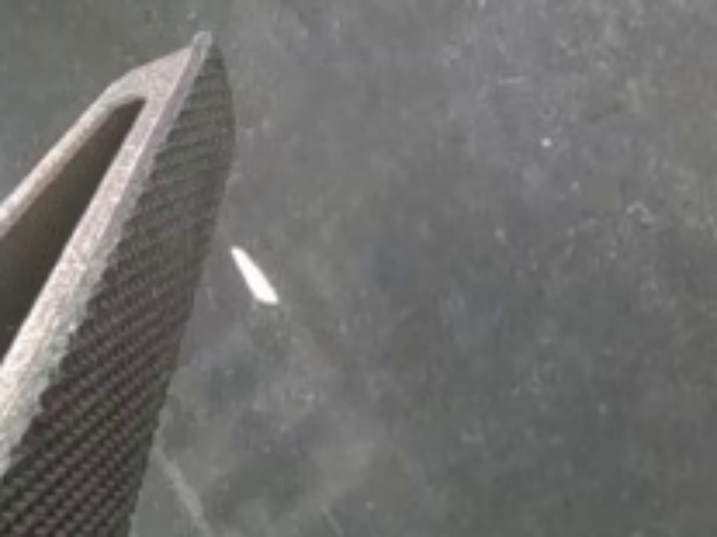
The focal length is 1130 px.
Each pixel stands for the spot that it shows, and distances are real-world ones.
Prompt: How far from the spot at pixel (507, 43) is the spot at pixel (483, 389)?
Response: About 7.7 cm, straight-line.

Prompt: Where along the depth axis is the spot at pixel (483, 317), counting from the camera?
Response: Roughly 24.8 cm.

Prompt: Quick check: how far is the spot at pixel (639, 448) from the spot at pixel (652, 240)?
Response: Looks like 4.2 cm.

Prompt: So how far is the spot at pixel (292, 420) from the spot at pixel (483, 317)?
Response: Somewhere around 5.3 cm.

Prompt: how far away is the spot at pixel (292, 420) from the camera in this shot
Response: About 27.0 cm.

